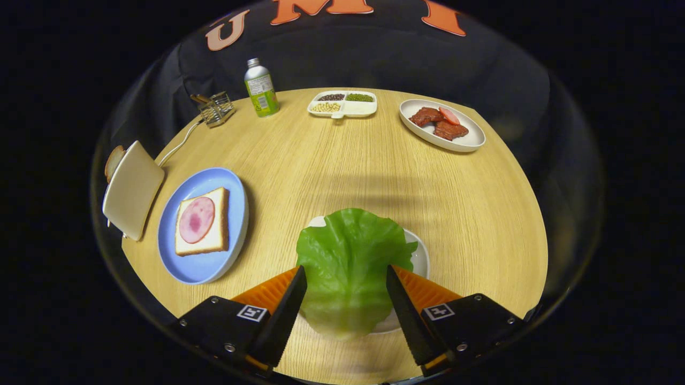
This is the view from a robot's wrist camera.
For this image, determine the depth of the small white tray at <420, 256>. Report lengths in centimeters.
17.6 cm, roughly.
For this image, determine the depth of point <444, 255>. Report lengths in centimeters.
18.1 cm, roughly.
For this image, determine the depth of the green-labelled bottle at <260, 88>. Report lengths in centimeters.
28.7 cm, roughly.
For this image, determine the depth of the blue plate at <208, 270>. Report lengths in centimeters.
15.8 cm, roughly.
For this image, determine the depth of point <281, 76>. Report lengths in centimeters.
48.2 cm, roughly.
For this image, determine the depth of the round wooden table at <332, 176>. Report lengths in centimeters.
25.2 cm, roughly.
